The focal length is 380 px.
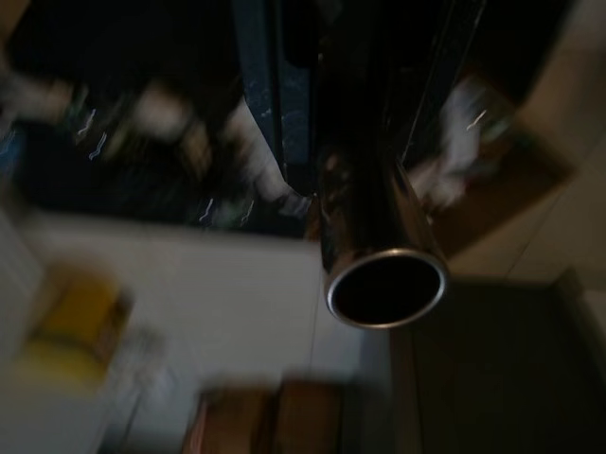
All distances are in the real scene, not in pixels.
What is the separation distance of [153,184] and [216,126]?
18.5 cm

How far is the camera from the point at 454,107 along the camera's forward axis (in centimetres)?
70.6

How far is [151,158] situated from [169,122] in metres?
0.085

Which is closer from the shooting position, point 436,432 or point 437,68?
point 437,68

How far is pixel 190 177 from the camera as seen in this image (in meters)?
0.823

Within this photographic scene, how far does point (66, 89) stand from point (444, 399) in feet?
3.404

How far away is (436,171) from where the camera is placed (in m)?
0.762

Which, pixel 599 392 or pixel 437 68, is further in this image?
pixel 599 392

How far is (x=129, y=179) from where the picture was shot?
2.614ft

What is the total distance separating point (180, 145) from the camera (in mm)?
831

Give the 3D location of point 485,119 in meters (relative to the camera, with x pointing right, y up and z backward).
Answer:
(0.351, 0.223, -0.711)

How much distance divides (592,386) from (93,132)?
126.8 centimetres

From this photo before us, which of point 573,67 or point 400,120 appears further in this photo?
point 573,67

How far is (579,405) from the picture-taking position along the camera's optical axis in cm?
82.6

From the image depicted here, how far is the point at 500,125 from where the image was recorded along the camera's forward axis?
706 mm

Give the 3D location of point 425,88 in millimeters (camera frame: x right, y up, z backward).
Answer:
(23, 27, -68)

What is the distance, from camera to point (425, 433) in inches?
30.98
